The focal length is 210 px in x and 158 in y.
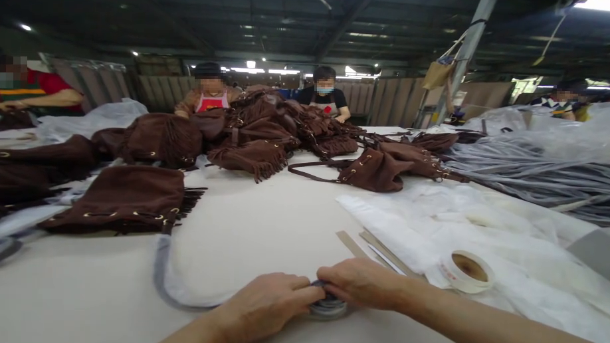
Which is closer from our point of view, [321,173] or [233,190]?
[233,190]

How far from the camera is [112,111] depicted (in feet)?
4.051

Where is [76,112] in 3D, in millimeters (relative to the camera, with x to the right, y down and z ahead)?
(-1757, -605, 1624)

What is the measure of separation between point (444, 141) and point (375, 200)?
709mm

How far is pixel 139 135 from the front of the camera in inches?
27.65

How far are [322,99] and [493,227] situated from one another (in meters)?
1.686

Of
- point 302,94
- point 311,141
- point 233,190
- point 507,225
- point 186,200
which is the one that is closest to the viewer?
point 507,225

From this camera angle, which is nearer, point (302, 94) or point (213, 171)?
point (213, 171)

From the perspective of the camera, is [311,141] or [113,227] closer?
[113,227]

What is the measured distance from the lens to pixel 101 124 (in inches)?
43.26

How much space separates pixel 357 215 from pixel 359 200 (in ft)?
0.253

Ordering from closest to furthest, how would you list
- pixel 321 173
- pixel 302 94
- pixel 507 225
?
pixel 507 225 < pixel 321 173 < pixel 302 94

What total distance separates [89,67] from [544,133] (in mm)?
3408

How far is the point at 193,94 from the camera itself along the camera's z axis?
1.591 meters

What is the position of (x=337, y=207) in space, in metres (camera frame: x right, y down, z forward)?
(0.087, 0.126, 0.559)

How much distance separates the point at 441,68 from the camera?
119.2cm

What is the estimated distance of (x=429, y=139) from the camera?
109.0 cm

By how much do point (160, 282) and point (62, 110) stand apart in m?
2.150

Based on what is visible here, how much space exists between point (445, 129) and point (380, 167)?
3.102 feet

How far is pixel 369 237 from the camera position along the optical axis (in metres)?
0.459

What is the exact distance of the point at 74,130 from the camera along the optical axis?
1005 mm

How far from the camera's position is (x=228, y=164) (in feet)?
2.193

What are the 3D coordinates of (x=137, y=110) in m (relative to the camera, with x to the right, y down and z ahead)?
(-1.043, -0.506, 1.303)
